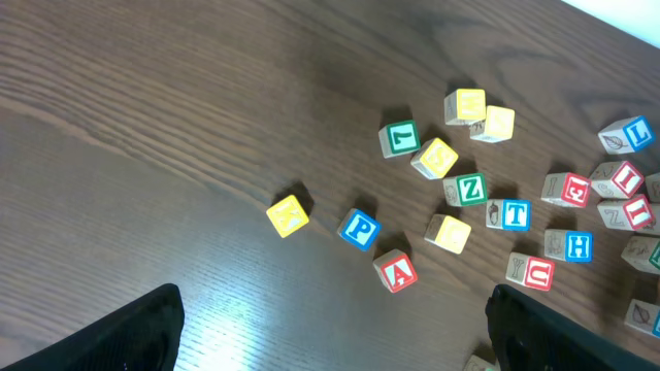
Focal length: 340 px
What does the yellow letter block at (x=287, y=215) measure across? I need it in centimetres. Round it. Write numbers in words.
Three centimetres.

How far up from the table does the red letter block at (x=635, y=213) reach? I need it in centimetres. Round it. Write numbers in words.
Three centimetres.

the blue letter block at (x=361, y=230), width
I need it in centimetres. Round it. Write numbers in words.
Three centimetres.

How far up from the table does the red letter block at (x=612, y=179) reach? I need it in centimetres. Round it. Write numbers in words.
Three centimetres.

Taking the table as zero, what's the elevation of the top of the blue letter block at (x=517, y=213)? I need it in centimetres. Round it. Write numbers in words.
Three centimetres.

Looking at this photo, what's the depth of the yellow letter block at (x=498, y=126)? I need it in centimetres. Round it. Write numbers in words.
Thirty-four centimetres.

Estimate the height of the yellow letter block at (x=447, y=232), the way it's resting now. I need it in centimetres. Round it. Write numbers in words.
Three centimetres.

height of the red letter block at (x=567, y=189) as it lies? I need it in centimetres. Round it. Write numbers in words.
Three centimetres.

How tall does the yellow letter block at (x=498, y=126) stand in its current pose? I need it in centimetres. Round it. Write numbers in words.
Three centimetres.

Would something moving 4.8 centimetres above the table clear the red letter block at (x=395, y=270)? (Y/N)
Y.

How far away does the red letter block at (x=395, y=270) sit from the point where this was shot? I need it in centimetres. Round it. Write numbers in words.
Thirty-two centimetres.

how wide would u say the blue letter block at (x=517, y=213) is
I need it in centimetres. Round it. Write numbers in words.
Three centimetres.

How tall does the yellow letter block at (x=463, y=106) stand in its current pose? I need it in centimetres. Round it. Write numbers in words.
Three centimetres.

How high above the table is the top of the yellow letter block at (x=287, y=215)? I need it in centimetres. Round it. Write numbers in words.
Three centimetres.

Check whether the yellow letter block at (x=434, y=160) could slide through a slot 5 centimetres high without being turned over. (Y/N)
Y.

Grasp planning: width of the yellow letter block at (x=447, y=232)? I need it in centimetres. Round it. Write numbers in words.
Four centimetres.

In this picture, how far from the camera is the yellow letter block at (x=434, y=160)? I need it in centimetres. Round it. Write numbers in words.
Thirty-three centimetres.

